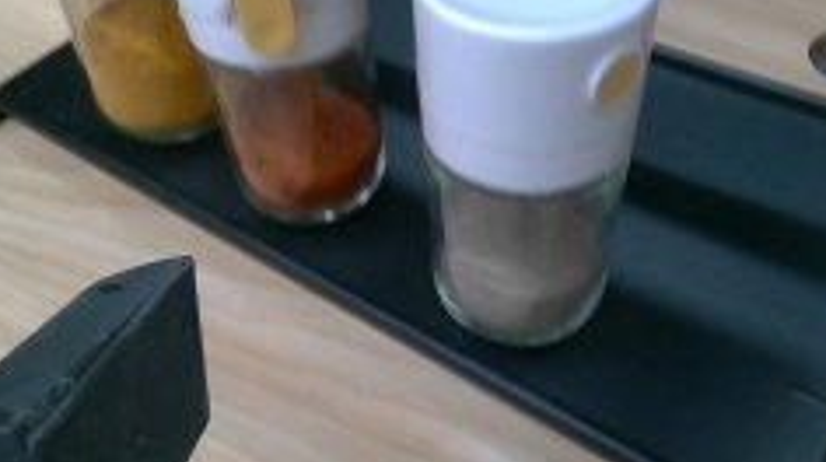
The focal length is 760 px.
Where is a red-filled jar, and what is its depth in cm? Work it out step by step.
Location: (285, 36)
Opposite edges: (194, 40), (364, 15)
Size in the image = sqrt((364 - 194)^2 + (40 - 15)^2) = 172 px
True size ≈ 5.3 cm
Distance from the camera = focal length * true size / size in the image = 760 * 5.3 / 172 = 23.4 cm
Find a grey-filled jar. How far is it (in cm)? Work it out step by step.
Location: (537, 113)
Opposite edges: (420, 115), (636, 131)
Size in the image = sqrt((636 - 420)^2 + (131 - 115)^2) = 217 px
True size ≈ 5.6 cm
Distance from the camera = focal length * true size / size in the image = 760 * 5.6 / 217 = 19.6 cm
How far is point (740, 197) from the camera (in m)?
0.304
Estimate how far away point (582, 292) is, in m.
0.243
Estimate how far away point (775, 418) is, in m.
0.243
